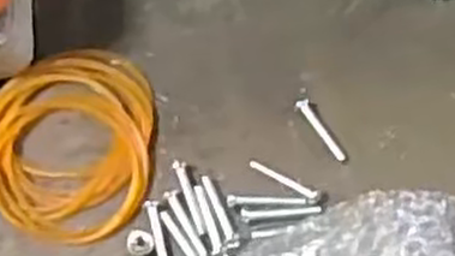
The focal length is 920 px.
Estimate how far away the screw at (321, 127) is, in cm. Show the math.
Opposite edges: (298, 99), (347, 162)
Actual size ~ 2.9 cm
Size in the image = sqrt((347 - 298)**2 + (162 - 99)**2) = 80 px
Distance = focal length * actual size / size in the image = 920 * 2.9 / 80 = 33.4 cm
